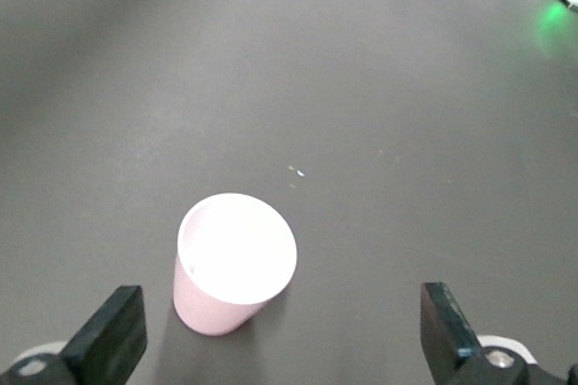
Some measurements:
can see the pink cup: true
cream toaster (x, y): not in this picture
